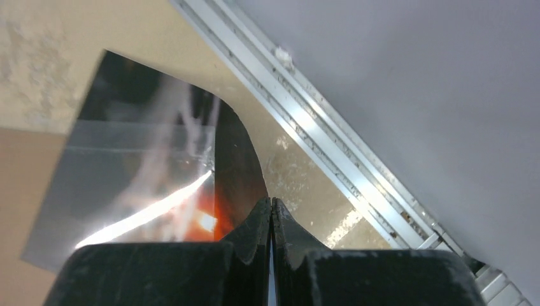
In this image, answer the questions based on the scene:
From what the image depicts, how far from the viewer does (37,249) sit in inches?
14.03

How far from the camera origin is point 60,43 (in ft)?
1.18

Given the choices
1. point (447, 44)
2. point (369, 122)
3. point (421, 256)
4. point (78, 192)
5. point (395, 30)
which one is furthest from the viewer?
point (78, 192)

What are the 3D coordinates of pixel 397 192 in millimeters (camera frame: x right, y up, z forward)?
(171, -50, 385)

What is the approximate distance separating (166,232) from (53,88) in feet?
0.79

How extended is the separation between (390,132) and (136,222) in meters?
0.33

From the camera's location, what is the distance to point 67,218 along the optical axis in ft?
1.17

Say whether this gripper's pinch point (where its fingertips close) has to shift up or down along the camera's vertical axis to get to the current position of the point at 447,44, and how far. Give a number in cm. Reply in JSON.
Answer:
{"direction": "up", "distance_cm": 8.8}

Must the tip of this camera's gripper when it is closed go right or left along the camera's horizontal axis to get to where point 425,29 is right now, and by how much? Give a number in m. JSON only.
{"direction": "right", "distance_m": 0.087}

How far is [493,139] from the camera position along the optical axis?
0.18 metres

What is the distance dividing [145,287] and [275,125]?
33.6cm

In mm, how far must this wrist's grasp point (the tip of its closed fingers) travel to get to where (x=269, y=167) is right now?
215

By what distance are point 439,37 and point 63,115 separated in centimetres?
42.4

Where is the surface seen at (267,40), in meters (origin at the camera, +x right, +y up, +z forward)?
(-0.011, 0.161, 0.382)

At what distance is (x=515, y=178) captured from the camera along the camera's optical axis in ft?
0.63

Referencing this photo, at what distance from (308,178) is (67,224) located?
320 millimetres

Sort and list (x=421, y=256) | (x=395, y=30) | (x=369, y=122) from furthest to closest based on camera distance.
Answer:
(x=369, y=122) > (x=395, y=30) > (x=421, y=256)

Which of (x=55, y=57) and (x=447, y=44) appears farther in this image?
(x=55, y=57)

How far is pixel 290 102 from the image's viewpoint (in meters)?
0.38

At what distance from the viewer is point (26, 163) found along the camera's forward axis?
0.36 meters

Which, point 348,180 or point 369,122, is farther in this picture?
point 348,180

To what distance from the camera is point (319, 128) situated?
374mm

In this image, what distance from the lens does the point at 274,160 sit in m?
0.36

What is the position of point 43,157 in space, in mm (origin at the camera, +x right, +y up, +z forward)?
(-303, 0, 357)

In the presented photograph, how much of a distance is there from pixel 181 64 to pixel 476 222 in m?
0.39

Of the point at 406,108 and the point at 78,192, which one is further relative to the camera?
the point at 78,192

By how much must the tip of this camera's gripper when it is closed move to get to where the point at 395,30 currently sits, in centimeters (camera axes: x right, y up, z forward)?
(7.8, 10.6, 2.7)
